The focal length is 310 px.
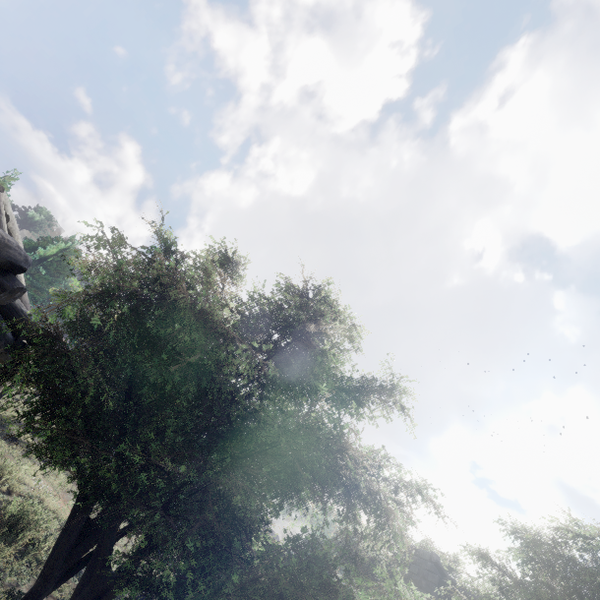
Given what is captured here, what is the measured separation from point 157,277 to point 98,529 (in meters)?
4.60

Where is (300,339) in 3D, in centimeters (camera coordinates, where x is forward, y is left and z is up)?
(577, 0, -75)

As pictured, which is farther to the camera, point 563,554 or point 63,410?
point 563,554

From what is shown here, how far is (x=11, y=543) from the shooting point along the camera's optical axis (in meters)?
9.16

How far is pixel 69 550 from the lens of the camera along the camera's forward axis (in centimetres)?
499

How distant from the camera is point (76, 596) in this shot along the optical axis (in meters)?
4.36

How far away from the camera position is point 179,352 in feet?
15.3

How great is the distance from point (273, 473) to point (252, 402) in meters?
0.90

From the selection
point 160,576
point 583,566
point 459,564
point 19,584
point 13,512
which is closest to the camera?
point 160,576

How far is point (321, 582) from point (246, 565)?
112cm

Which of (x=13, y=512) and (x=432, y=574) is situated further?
(x=432, y=574)

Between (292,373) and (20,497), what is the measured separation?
12.3 m

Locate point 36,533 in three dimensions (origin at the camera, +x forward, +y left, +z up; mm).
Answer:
(9757, 8134, -7238)

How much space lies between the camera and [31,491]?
12350 mm

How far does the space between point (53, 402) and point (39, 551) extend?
26.3 ft

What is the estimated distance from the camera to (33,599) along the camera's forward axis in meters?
4.67

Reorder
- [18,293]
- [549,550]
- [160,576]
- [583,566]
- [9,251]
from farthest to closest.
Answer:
[549,550]
[583,566]
[18,293]
[9,251]
[160,576]

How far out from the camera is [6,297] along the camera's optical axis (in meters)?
4.87

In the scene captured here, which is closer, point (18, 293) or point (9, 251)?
point (9, 251)

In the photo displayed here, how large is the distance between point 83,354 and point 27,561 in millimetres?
9377

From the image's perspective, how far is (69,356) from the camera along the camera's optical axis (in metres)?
4.42

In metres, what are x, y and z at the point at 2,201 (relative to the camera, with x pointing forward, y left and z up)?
(13.01, 12.05, 3.97)

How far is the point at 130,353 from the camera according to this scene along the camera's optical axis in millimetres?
4273
